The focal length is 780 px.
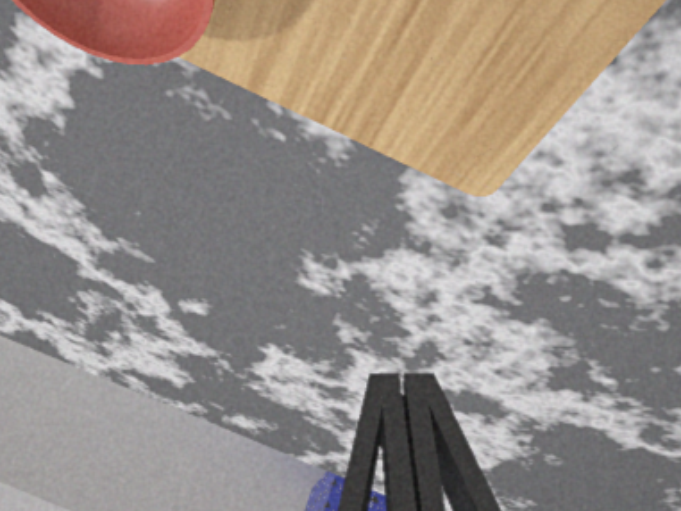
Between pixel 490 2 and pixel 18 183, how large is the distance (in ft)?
1.044

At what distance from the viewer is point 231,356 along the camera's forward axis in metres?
0.568

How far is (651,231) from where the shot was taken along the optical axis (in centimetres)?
33.8

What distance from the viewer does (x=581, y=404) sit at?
47.3 centimetres

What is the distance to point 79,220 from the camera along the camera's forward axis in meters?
0.479

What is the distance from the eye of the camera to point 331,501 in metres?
2.340

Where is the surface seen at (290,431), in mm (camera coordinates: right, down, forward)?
(-41, 142, 648)

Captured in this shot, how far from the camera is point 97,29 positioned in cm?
31.0

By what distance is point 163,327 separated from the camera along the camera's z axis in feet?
1.853

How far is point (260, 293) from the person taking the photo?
0.484 metres

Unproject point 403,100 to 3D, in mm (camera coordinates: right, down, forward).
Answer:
(26, -64, 319)

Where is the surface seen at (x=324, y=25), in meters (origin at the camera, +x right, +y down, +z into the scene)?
(-0.006, -0.090, 0.299)

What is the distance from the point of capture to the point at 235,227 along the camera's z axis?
433mm

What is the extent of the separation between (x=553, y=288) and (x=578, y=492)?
244 mm
